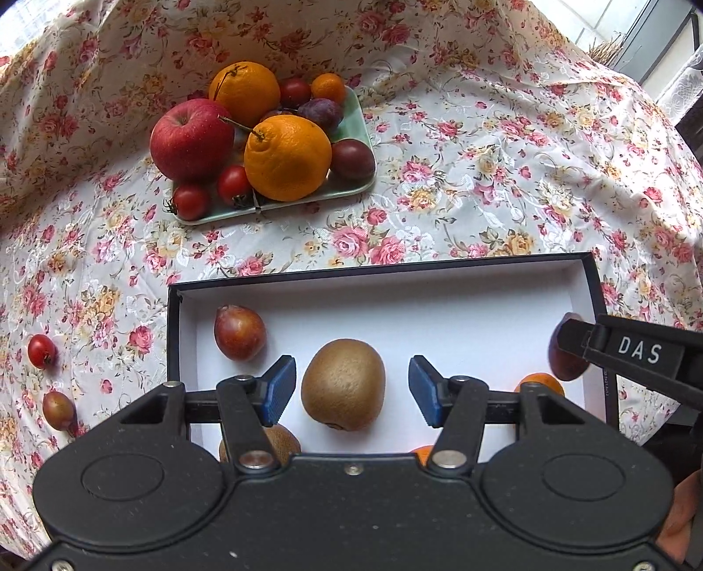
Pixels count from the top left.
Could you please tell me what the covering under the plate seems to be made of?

Fabric

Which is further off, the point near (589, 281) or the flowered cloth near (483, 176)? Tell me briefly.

The flowered cloth is further away.

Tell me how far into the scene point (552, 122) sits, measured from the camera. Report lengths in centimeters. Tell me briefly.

Roughly 31.6 centimeters.

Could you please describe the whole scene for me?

A black gripper with two blue-tipped fingers is held over a shallow white box with dark edges that contains several pieces of fruit. Behind the box, a pale green plate holds more fruit, and a few small fruits lie loose on the left. Everything rests on a cloth with a floral print.

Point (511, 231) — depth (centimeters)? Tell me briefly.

27.3 centimeters, roughly.

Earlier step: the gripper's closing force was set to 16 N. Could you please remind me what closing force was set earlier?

16 N

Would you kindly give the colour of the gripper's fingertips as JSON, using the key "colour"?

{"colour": "blue"}

